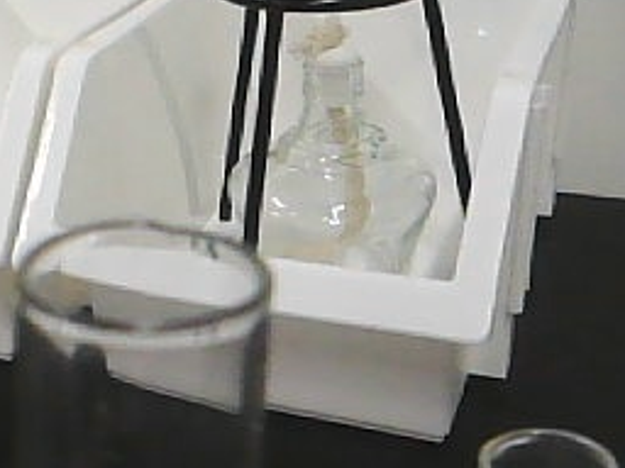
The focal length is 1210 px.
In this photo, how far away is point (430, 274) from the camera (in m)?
0.477

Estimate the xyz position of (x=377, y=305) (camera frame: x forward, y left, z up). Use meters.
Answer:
(0.363, -0.019, -0.021)

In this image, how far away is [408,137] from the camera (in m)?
0.486

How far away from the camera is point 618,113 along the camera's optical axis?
0.560 metres

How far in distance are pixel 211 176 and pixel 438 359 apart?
0.182 metres

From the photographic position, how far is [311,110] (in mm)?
451

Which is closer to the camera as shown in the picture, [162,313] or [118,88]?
[162,313]

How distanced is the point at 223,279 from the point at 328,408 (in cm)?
30.7

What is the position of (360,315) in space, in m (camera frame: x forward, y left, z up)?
(0.363, -0.014, -0.024)

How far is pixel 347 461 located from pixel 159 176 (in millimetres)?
149

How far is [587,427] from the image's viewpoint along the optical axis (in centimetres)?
41.2

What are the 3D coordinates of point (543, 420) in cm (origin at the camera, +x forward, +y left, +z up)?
(41.4, -7.5, -6.2)

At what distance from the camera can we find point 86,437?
0.088m

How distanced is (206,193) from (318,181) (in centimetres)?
8.9

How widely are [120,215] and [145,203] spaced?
0.065 feet

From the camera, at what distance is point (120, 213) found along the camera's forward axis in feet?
1.456

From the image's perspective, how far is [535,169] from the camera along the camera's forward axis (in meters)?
0.408

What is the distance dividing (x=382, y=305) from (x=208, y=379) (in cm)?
27.2

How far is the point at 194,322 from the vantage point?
9.3 centimetres
